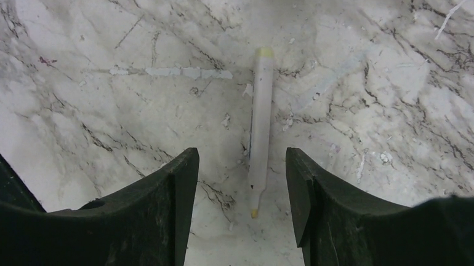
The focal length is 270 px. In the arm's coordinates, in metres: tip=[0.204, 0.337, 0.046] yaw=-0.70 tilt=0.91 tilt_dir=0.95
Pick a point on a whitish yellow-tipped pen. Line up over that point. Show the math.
Whitish yellow-tipped pen: at (261, 131)
Spot straight below the gripper: (249, 148)
Error right in the picture ≈ 0.008 m
Error up in the picture ≈ 0.012 m
Picture right, in the arm's axes = (cos(yaw), sin(yaw)) = (cos(-0.70), sin(-0.70)) = (0.765, -0.644)
Picture up, in the arm's axes = (-sin(yaw), cos(yaw)) = (0.644, 0.765)
Move = error right · picture right + error up · picture up = 0.008 · (0.765, -0.644) + 0.012 · (0.644, 0.765) = (0.014, 0.004) m
Target = tip + move = (0.204, 0.337) + (0.014, 0.004) = (0.218, 0.341) m
Distance to move = √(0.014² + 0.004²) = 0.015 m
Already lined up (within 0.02 m)? 0.015 < 0.02, so yes
